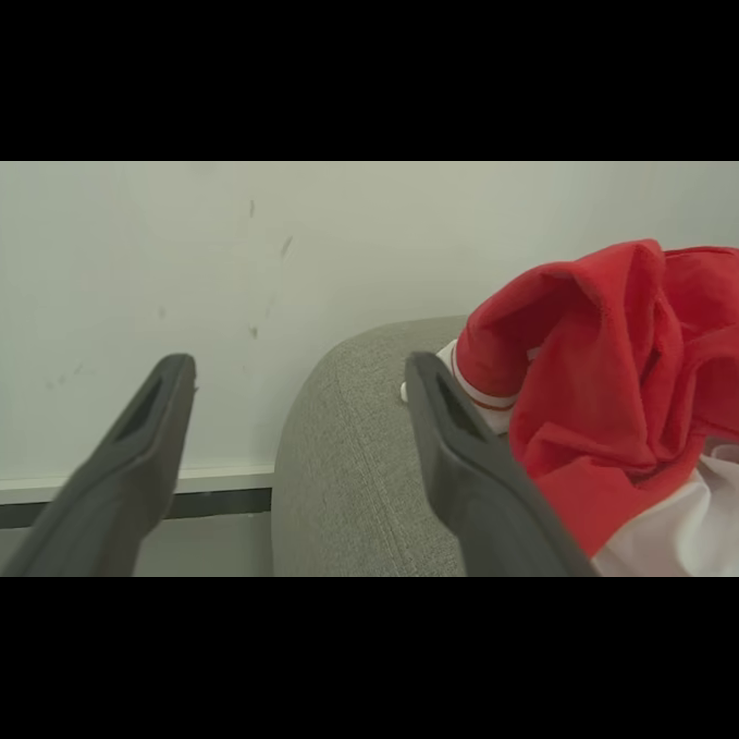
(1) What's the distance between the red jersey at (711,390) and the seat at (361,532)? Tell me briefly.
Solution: About 0.163 m apart.
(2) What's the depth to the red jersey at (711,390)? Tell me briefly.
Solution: That's 0.196 m.
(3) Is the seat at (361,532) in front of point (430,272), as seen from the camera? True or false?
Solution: True
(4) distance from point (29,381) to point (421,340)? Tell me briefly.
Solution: It's about 0.400 m.
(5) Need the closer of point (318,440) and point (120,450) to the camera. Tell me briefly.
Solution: Going with point (120,450).
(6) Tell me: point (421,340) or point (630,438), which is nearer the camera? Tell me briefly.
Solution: I'd say point (630,438).
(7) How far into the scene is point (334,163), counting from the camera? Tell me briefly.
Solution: Point (334,163) sits about 0.461 m away.
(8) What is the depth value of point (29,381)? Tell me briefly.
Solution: Depth: 0.498 m.
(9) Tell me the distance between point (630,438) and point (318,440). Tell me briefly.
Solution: I get 0.201 m.
